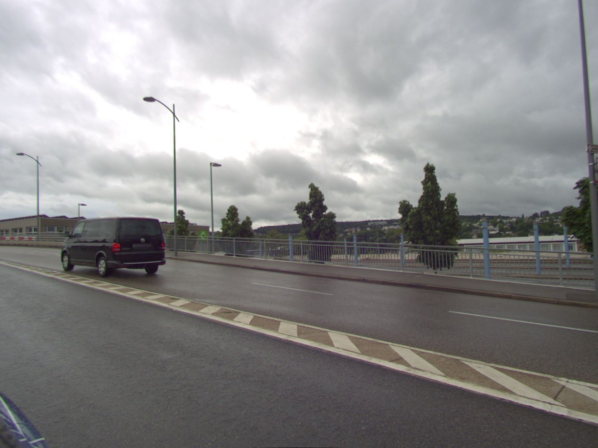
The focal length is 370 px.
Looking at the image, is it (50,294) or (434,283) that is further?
(434,283)

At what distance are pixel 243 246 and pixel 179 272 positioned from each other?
7.79 m

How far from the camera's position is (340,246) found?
15636 mm

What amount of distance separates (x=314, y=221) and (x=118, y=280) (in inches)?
363

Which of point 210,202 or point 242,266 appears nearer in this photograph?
point 242,266

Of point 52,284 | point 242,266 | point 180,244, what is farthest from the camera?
point 242,266

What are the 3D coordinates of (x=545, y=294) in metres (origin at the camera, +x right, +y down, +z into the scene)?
(6.23, 1.73, 9.37)

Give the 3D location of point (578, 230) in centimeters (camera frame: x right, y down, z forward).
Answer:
(840, 20, 1114)

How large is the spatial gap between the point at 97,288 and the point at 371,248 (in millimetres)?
9615

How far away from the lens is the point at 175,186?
21.4 m

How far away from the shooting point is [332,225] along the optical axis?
692 inches

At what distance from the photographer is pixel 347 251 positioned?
15502 mm

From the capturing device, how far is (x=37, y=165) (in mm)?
37055

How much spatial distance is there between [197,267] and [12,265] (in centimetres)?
782

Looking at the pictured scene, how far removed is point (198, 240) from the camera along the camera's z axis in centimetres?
2270

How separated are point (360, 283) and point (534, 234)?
26608mm

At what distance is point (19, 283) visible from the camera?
34.7 ft

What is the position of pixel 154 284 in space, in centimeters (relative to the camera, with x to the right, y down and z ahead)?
(-403, 165, 1045)

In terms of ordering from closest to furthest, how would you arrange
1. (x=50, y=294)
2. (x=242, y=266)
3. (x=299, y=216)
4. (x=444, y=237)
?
(x=50, y=294), (x=444, y=237), (x=242, y=266), (x=299, y=216)

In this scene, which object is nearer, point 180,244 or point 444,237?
point 180,244

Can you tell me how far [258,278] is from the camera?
41.5ft

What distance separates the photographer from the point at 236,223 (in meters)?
21.9

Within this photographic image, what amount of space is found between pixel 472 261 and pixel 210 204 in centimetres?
1693
